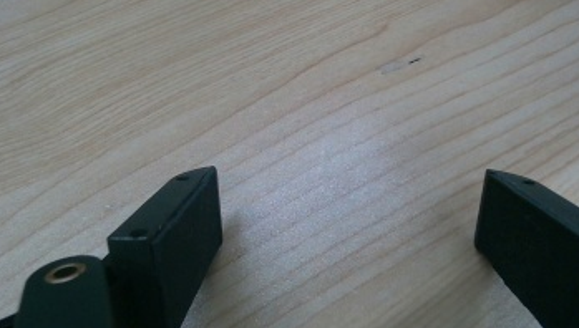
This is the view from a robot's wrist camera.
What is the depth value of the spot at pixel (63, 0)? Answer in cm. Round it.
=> about 16 cm
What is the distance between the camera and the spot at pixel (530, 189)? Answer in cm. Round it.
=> about 7 cm
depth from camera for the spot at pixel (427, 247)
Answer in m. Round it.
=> about 0.10 m
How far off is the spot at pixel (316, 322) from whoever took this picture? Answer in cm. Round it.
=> about 9 cm
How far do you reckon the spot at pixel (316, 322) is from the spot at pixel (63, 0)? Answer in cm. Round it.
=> about 17 cm
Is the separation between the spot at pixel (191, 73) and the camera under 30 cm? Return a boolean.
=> true
